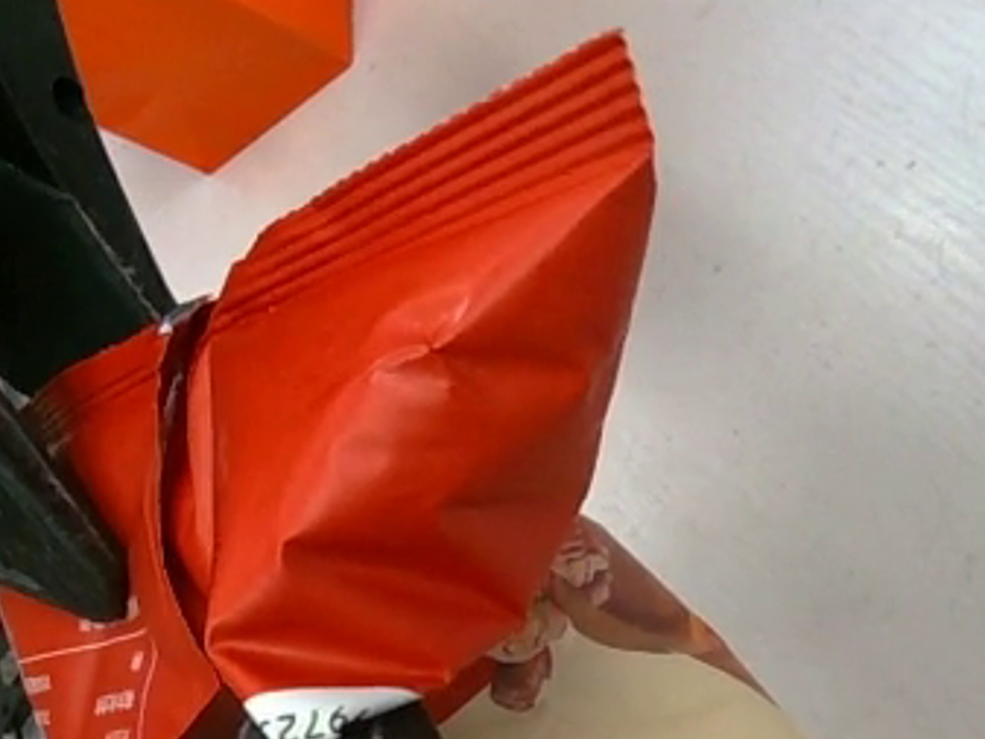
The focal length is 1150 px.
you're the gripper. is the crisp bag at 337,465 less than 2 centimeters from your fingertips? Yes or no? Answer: no
